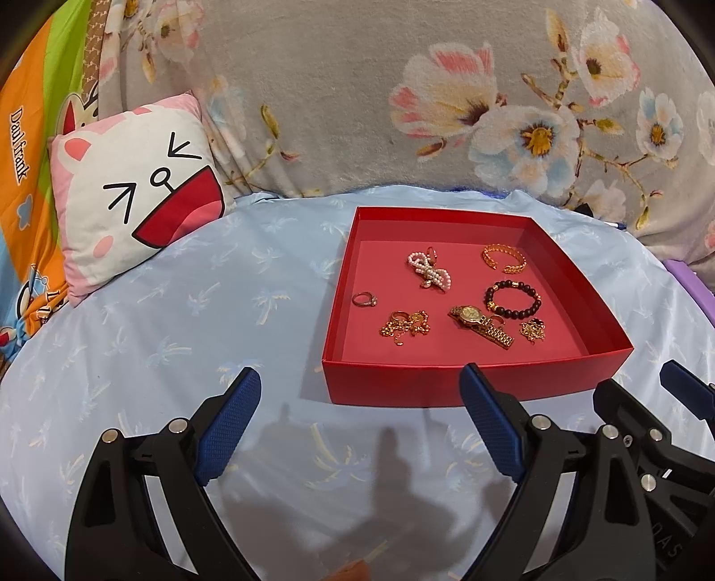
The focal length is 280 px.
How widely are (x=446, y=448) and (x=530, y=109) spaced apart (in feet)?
1.606

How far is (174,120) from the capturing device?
35.9 centimetres

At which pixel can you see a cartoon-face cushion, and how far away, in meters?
(133, 196), 0.308 meters

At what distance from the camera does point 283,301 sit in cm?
27.2

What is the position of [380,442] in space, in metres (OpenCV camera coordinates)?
(0.014, 0.096, 0.154)

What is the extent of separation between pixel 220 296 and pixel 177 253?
0.572 feet

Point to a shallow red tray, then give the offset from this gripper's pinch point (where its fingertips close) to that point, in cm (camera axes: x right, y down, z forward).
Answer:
[452,384], offset (5.7, 2.2, 2.2)

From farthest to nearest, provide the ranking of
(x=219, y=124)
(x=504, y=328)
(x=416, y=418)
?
(x=219, y=124) > (x=504, y=328) > (x=416, y=418)

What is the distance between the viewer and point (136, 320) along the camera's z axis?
244 millimetres

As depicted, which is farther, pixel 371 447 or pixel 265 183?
pixel 265 183

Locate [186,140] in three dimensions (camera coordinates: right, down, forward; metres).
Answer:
(-0.313, -0.274, 0.375)

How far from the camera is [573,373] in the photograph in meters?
0.145

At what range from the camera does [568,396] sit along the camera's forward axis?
0.527ft

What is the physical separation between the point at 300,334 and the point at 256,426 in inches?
3.67

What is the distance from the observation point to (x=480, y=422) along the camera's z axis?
3.26 inches

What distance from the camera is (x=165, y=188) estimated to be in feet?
1.142

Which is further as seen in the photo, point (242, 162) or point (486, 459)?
point (242, 162)

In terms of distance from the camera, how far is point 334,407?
17.6cm

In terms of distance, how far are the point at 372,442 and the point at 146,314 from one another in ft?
0.937

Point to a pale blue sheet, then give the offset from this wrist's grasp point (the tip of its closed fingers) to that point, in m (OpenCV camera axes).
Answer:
(187,322), offset (-0.176, -0.001, 0.115)
